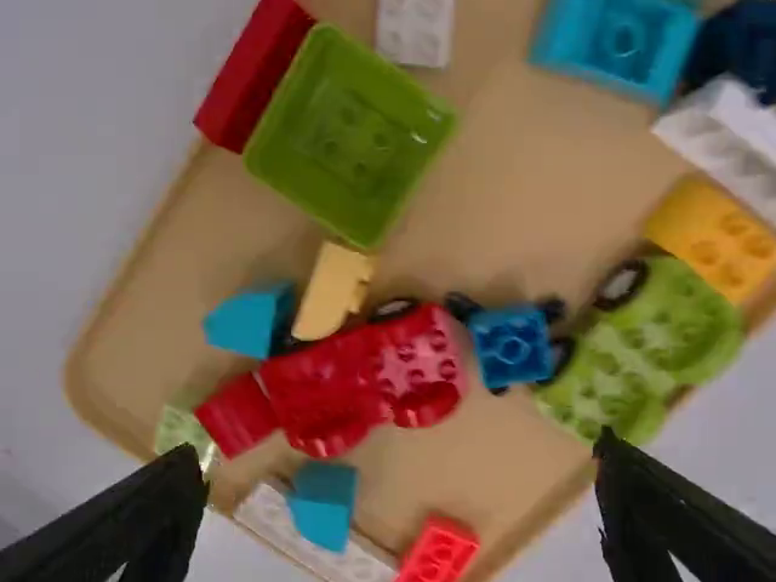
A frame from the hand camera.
Reaching the yellow brick at <714, 238> means the fingers travel 141 millimeters right, 4 millimeters up and 129 millimeters forward.
Weighing the small white brick at <416, 29> against the pale yellow block at <327, 292>, the one closer to the hand is the pale yellow block.
